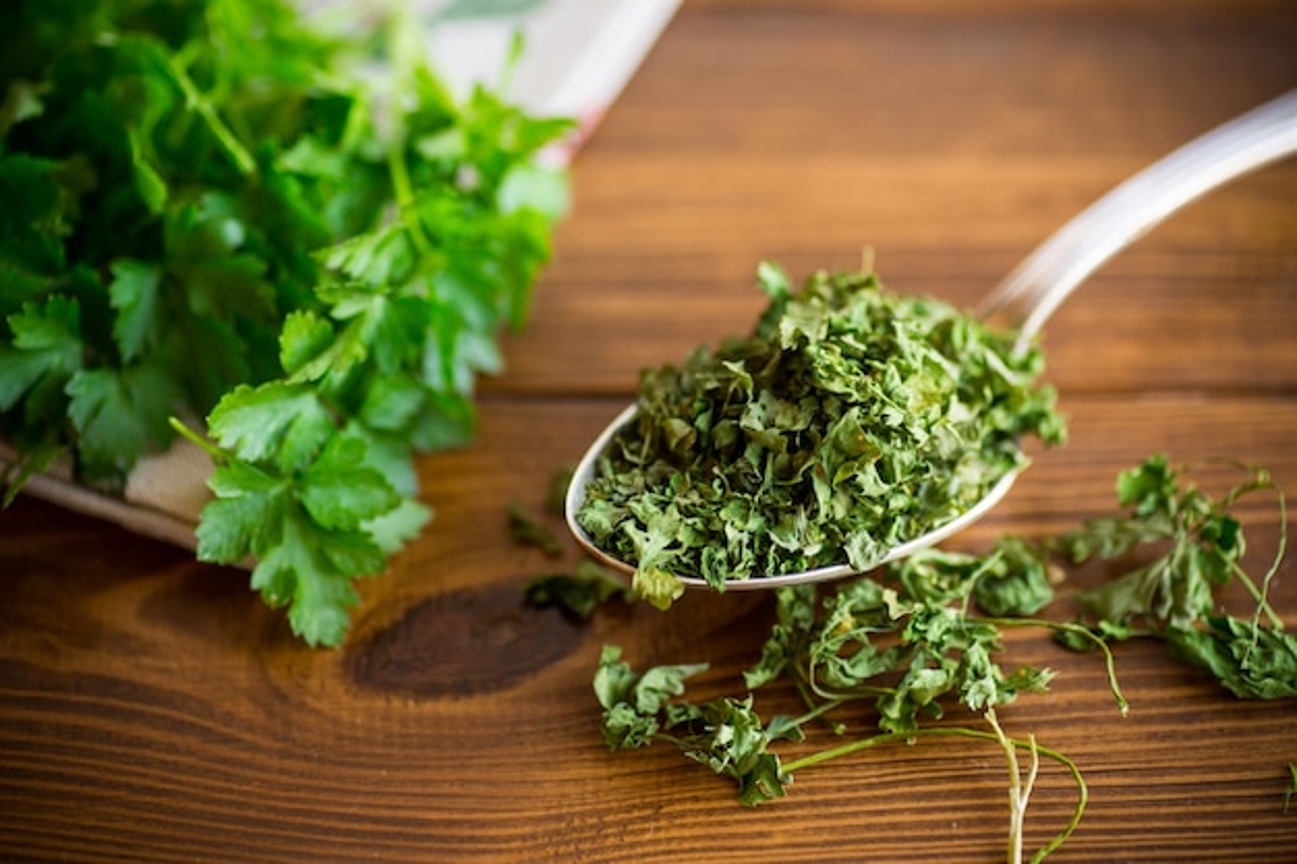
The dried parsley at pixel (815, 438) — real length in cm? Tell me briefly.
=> Around 6.2 cm long.
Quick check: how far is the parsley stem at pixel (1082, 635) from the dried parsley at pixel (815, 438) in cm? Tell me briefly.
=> Best guess: 4.8 cm.
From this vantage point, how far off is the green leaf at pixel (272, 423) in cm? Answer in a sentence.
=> Its depth is about 26.2 cm.
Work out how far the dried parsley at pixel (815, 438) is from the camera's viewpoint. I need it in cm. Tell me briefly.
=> 24.9 cm or so.
